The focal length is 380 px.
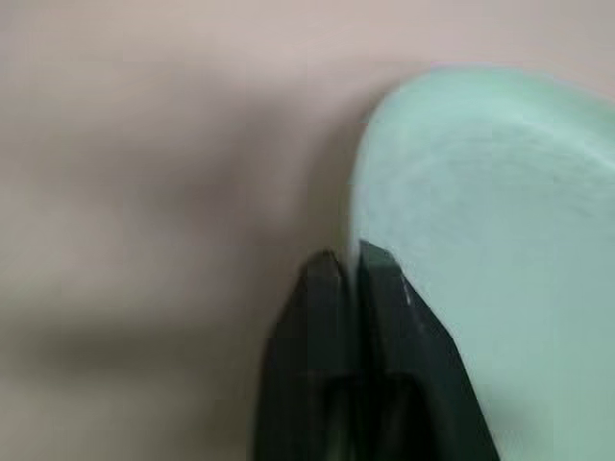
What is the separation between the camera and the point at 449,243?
0.402 feet

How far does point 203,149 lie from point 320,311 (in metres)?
0.070

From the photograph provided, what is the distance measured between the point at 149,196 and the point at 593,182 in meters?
0.181

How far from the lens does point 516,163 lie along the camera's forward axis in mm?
152

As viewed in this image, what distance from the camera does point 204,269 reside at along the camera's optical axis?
0.102 m

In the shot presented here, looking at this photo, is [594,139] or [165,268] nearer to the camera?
[165,268]

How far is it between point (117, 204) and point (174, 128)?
29 mm

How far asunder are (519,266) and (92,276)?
0.133 metres

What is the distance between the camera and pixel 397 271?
3.05 inches

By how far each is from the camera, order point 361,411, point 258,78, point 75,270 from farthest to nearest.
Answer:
point 258,78
point 75,270
point 361,411

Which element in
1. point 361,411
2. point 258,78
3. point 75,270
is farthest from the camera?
point 258,78

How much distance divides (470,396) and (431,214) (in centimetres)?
7.2

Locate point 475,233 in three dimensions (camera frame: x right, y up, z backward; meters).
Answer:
(0.059, -0.001, -0.129)

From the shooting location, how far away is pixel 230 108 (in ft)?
0.406

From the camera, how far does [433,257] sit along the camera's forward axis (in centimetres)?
11.7

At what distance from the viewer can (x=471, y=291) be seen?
118 millimetres

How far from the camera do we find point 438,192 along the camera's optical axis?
0.420ft

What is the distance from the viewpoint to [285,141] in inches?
4.96

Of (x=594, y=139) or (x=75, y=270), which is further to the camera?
(x=594, y=139)

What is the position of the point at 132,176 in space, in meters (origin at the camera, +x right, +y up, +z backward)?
(-0.048, 0.015, -0.107)

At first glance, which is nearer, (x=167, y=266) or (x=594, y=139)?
(x=167, y=266)

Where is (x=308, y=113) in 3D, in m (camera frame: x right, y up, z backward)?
(0.002, 0.041, -0.132)
